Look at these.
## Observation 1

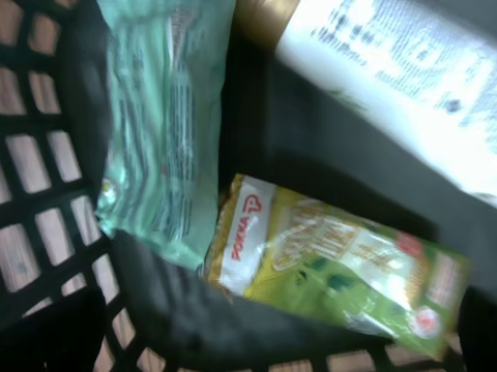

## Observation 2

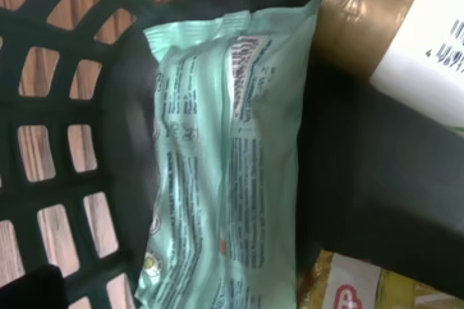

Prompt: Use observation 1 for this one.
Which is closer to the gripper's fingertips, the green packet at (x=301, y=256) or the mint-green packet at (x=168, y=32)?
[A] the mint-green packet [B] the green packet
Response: B

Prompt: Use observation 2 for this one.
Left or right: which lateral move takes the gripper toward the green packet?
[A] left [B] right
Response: A

